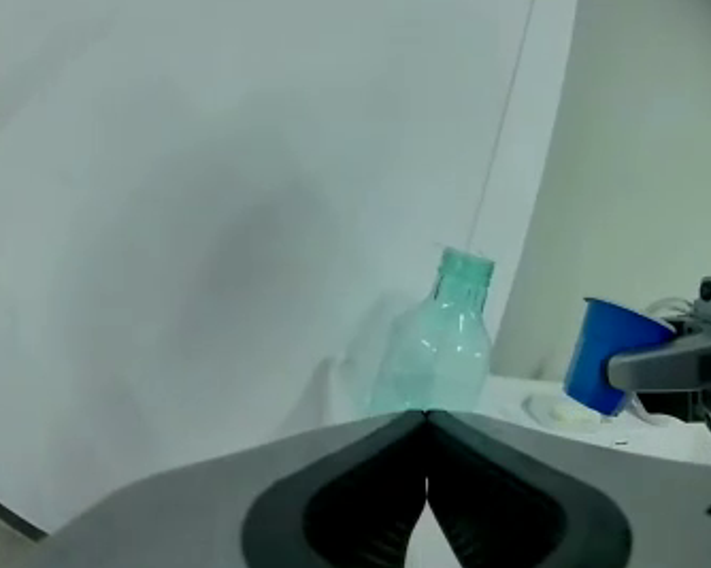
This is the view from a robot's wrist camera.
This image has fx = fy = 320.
1. Checking: how far is pixel 294,322 from my camera right now? Give it in millimetres. Tell me briefly.
Judging by eye, pixel 294,322 is 491 mm from the camera.
2. Where in the image can you see the bottle?
450,332
3. I want to know how far pixel 509,13 is from pixel 382,345. Give it in millimetres. Tell me briefly.
Between pixel 509,13 and pixel 382,345, the distance is 612 mm.
